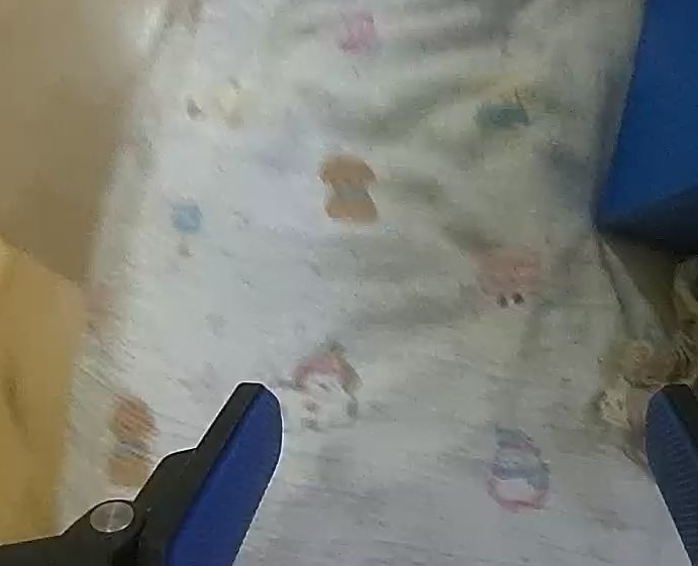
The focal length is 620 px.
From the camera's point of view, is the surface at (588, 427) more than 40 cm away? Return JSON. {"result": false}
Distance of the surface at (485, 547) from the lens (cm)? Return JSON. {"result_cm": 18.1}
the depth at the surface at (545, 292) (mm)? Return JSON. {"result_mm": 203}
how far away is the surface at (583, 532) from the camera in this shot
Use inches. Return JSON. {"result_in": 7.2}
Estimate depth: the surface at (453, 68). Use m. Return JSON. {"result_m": 0.229}
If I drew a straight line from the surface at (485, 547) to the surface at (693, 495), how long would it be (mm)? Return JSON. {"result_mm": 110}
